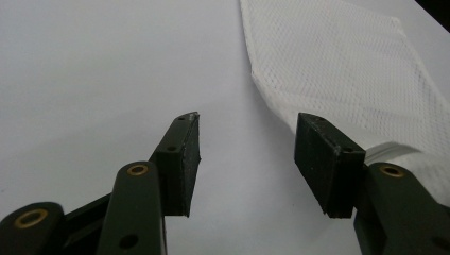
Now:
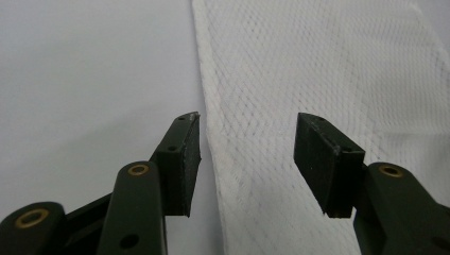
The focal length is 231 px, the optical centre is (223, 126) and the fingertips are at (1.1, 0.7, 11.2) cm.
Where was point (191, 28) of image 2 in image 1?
[239, 25]
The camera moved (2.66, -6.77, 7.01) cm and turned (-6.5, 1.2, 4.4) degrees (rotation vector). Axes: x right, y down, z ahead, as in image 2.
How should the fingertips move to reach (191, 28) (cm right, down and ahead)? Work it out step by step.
Same point in image 1: (239, 25)
Lens distortion: small
Without the rotation = (239, 25) rotated by (6.5, -1.2, -4.4) degrees = (226, -9)
Shift in y = -9 - 28 = -37 px
Pixels from centre = -9 - 126 = -135 px
Depth = (focal length × move down - pixels from centre × move ahead) / shift = (231 × (-6.77) - (-135) × 7.01) / (-37) = (-1563.87 - (-946.35)) / (-37) = -617.52 / (-37) = 16.7 cm
Right of the camera ≈ -2.3 cm
Down from the camera ≈ -7.2 cm
From the fingertips = (right, down, depth) - fingertips = (-2.3, -7.2, 16.7) - (1.1, 0.7, 11.2) = (-3.4, -7.9, 5.5) cm
Between the fingers? no
